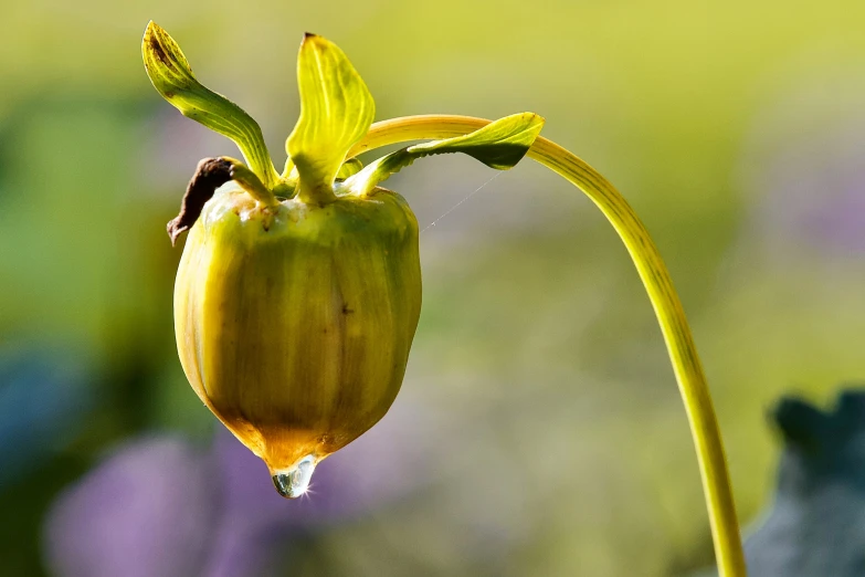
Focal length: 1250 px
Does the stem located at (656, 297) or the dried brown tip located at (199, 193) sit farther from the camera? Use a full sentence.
As for the stem located at (656, 297) and the dried brown tip located at (199, 193), the farther away is the stem.
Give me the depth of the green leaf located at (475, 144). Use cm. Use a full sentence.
The estimated depth of the green leaf located at (475, 144) from the camera is 11.3 cm.
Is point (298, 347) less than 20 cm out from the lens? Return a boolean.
true
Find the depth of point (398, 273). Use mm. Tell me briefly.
Point (398, 273) sits 110 mm from the camera.
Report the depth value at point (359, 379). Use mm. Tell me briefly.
The distance between the lens and point (359, 379) is 109 mm.
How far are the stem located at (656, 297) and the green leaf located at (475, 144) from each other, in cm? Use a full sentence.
Taking depth into account, the stem located at (656, 297) and the green leaf located at (475, 144) are 2.8 cm apart.
